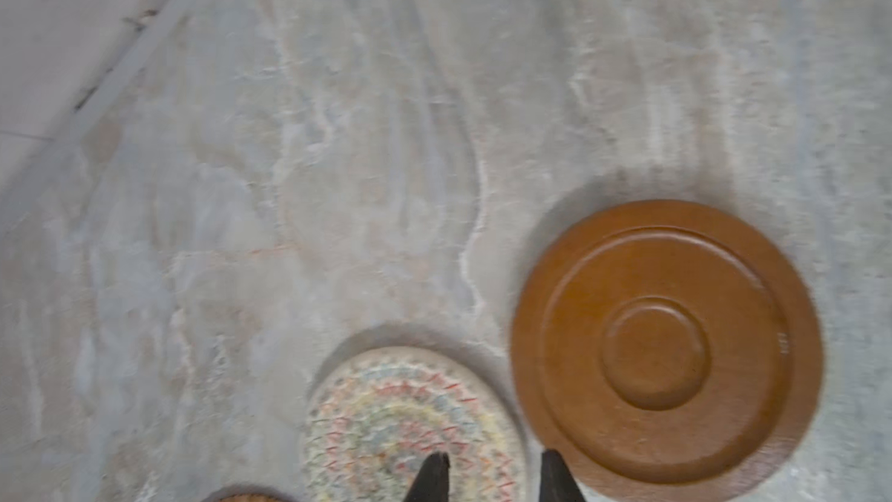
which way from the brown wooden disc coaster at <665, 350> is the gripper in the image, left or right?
Left.
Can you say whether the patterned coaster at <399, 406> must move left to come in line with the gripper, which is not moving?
No.
